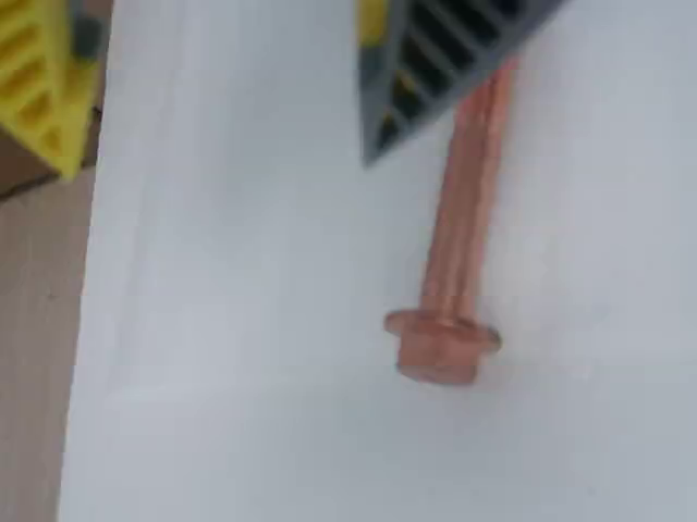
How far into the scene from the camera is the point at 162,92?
18.4cm

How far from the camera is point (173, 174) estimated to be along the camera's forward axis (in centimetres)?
18.5

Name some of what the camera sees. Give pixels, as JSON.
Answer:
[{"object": "copper bolt", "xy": [457, 239]}]

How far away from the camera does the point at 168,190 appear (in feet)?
0.602

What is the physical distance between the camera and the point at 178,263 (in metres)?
0.185

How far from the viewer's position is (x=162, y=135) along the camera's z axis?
18.4 cm

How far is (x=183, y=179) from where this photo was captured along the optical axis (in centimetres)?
18.7

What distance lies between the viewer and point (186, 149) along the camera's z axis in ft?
0.615

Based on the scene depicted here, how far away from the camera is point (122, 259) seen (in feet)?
0.577
